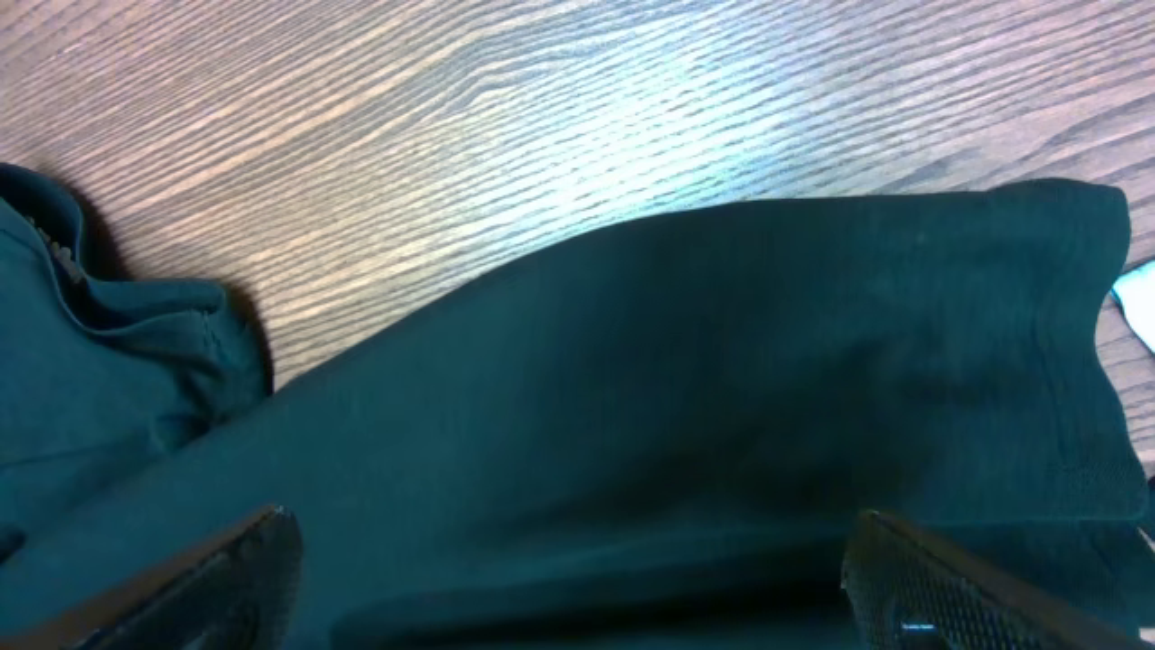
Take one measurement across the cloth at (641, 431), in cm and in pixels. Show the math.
Actual span ≈ 34.1 cm
Opposite edges: (165, 461), (1118, 403)
Span in the image = √((1118 − 165)² + (461 − 403)²) = 955 px
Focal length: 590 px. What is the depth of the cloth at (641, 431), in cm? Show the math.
Distance from the camera = focal length × actual span ÷ span in the image = 590 × 34.1 ÷ 955 = 21.1 cm
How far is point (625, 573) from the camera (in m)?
0.234
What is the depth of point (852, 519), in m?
0.203
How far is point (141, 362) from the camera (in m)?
0.248
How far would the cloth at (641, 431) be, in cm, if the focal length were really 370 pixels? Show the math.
Distance from the camera = focal length × actual span ÷ span in the image = 370 × 34.1 ÷ 955 = 13.2 cm
